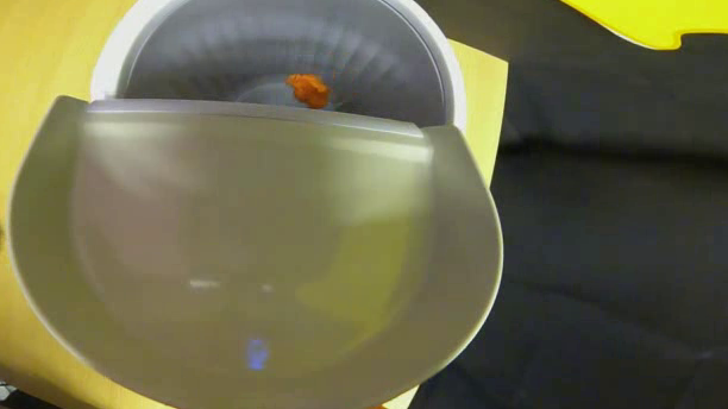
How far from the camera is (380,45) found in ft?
0.882

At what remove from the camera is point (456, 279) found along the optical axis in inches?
6.36

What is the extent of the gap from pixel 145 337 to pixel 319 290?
0.079m

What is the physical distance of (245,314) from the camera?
0.150 meters

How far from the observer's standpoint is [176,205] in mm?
159

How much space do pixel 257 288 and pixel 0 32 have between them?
677mm

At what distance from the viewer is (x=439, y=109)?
0.252 meters

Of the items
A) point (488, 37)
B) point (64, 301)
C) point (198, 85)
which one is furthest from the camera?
point (488, 37)

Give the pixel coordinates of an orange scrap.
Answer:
(306, 89)

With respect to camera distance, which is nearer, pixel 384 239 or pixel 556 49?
pixel 384 239

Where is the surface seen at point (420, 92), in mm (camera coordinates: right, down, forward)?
(44, -92, 266)

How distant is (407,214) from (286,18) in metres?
0.205

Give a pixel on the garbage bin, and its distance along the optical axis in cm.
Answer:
[276, 32], 28.0 cm

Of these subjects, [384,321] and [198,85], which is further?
[198,85]

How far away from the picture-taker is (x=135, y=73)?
0.671ft

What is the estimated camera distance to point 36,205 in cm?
11.1

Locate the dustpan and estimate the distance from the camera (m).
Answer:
[252,246], 0.165 m

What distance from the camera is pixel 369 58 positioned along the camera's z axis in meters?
0.287

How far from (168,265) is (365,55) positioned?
23.5cm

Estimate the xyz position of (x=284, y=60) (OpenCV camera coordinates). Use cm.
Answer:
(-6.5, -14.8, 31.4)
